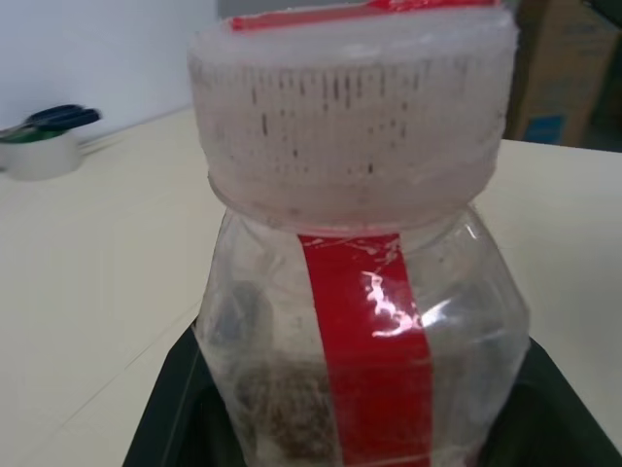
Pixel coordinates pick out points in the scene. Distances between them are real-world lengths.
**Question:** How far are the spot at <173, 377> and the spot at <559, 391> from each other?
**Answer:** I'd say 66 mm.

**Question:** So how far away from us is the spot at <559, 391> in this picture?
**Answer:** Approximately 65 mm.

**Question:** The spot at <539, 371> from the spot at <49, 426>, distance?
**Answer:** The distance is about 246 mm.

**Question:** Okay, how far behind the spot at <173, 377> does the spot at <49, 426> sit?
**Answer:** The spot at <49, 426> is farther by 143 mm.

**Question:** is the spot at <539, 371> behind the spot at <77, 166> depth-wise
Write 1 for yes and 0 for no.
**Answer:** 0

